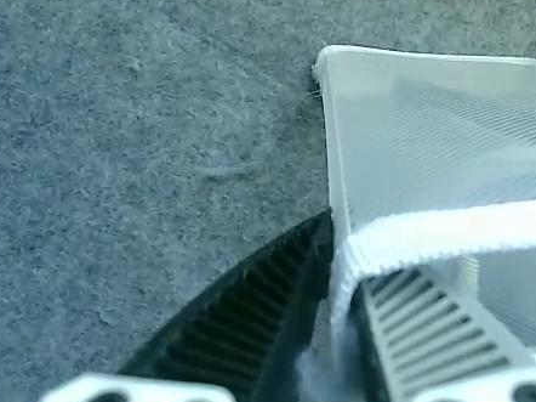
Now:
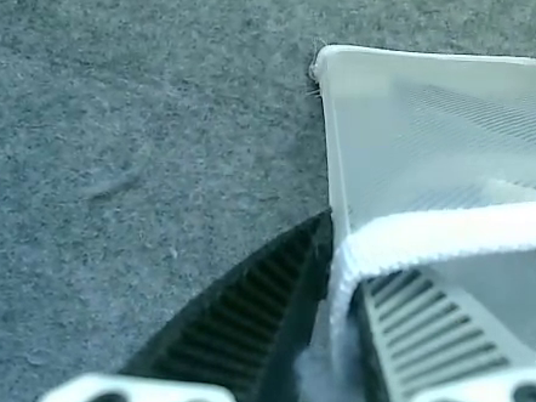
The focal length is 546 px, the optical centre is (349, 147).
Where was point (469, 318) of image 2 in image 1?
on the gripper
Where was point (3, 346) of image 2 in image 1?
[79, 296]
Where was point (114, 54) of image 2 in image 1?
[262, 50]
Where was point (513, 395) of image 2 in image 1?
on the gripper
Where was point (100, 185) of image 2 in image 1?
[214, 168]
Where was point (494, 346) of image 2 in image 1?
on the gripper
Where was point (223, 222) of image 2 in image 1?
hidden
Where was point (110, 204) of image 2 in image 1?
[219, 189]
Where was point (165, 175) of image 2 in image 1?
[277, 176]
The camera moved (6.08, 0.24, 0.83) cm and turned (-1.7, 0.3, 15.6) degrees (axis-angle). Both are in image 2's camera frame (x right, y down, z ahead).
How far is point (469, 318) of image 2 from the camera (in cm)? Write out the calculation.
Match in image 1: it moves with the camera, so can't triangulate
Depth by eye ≈ 9.6 cm
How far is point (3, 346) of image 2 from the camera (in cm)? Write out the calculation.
Match in image 1: (79, 296)
Lens distortion: small
Corrected for the turn = (79, 296) rotated by (1.7, -0.3, -15.6) degrees = (126, 346)
Shift in x = 126 − 3 = 123 px
Pixels from centre = 126 − 349 = -223 px
Depth = (focal length × move right − pixels from centre × move ahead) ÷ shift = (546 × 6.08 − (-223) × 0.83) ÷ 123 = (3319.68 − (-185.09)) ÷ 123 = 3504.77 ÷ 123 = 28.5 cm
